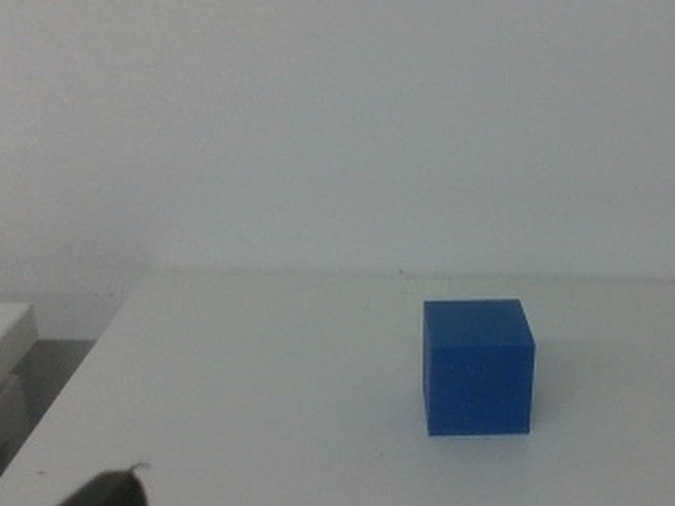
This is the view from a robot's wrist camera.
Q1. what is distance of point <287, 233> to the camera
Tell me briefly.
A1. The depth of point <287, 233> is 0.634 m.

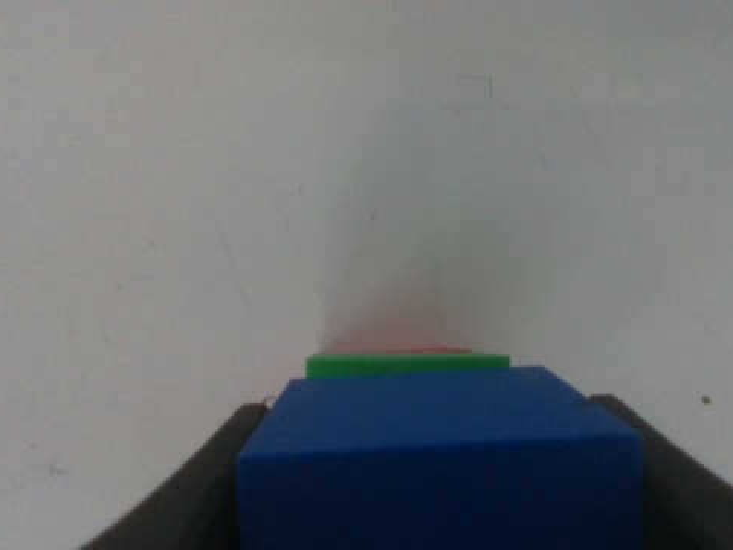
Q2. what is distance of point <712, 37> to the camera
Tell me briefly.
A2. The depth of point <712, 37> is 0.281 m.

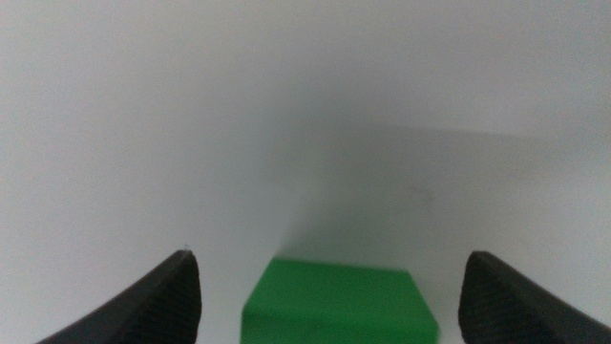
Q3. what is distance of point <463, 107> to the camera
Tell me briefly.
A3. The depth of point <463, 107> is 0.144 m.

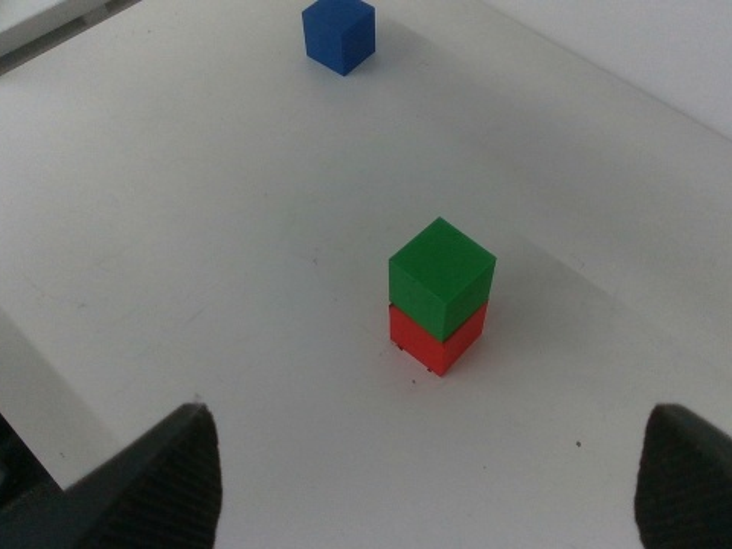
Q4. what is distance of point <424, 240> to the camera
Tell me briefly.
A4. The depth of point <424, 240> is 0.434 m.

